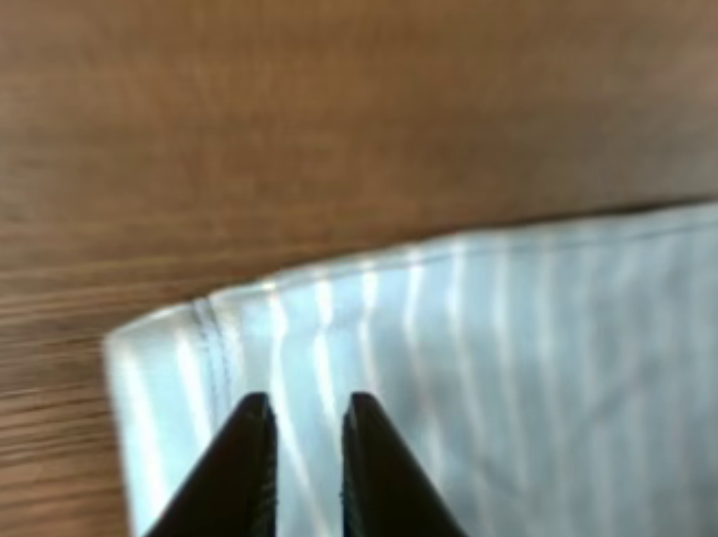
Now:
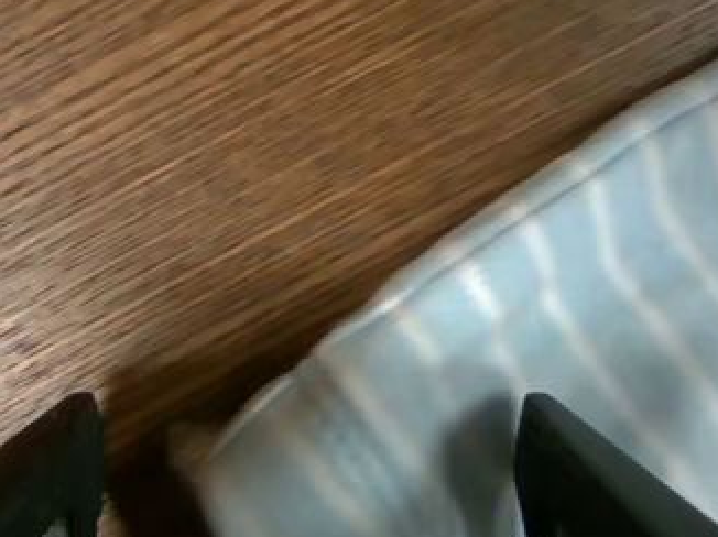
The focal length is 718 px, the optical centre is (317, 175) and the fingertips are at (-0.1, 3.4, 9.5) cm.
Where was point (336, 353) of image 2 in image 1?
[222, 302]
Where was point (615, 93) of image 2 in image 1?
[455, 220]
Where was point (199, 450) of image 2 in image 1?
[109, 329]
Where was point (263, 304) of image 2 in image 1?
[189, 256]
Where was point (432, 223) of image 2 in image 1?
[313, 251]
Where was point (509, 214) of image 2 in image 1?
[361, 263]
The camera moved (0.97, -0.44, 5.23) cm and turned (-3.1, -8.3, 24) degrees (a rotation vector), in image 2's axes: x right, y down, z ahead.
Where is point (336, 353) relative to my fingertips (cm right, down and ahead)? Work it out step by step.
Match in image 1: (222, 302)
Lens distortion: small
Corrected for the turn = (222, 302) rotated by (3.1, 8.3, -24) degrees = (375, 269)
Parallax in y = 269 − 353 = -84 px
Pixels from centre = 269 − 175 = 94 px
Depth = (focal length × move down − pixels from centre × move ahead) ÷ parallax = (718 × (-0.44) − 94 × 5.23) ÷ (-84) = (-315.92 − 491.62) ÷ (-84) = -807.54 ÷ (-84) = 9.6 cm
Right of the camera = (x − centre x) × depth ÷ focal length = (336 − 317) × 9.6 ÷ 718 = 0.3 cm
Down from the camera = (y − centre y) × depth ÷ focal length = (353 − 175) × 9.6 ÷ 718 = 2.4 cm
Offset = (right, down, depth) − fingertips = (0.3, 2.4, 9.6) − (-0.1, 3.4, 9.5) = (0.4, -1.0, 0.1) cm
Between the fingers? maybe
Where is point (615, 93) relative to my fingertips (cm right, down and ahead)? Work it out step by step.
Match in image 1: (455, 220)
Lens distortion: small
Corrected for the turn = (455, 220) rotated by (3.1, 8.3, -24) degrees = (562, 99)
Parallax in x = 562 − 615 = -53 px
Pixels from centre = 562 − 317 = 245 px
Depth = (focal length × move right − pixels from centre × move ahead) ÷ parallax = (718 × 0.97 − 245 × 5.23) ÷ (-53) = (696.46 − 1281.35) ÷ (-53) = -584.89 ÷ (-53) = 11.0 cm
Right of the camera = (x − centre x) × depth ÷ focal length = (615 − 317) × 11.0 ÷ 718 = 4.6 cm
Down from the camera = (y − centre y) × depth ÷ focal length = (93 − 175) × 11.0 ÷ 718 = -1.3 cm
Offset = (right, down, depth) − fingertips = (4.6, -1.3, 11.0) − (-0.1, 3.4, 9.5) = (4.7, -4.7, 1.5) cm
Between the fingers? no
